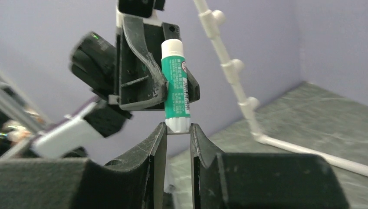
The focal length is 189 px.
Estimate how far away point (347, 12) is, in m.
0.535
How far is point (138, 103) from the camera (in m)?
0.172
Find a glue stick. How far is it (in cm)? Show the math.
Position in the image: (176, 83)
Endpoints: (171, 38), (179, 133)
Span in pixels = √((179 - 171)² + (133 - 38)²) = 95 px
True span ≈ 7.4 cm
Depth = focal length · true span / span in pixels = 189 · 7.4 / 95 = 14.7 cm
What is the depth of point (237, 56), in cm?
72.7
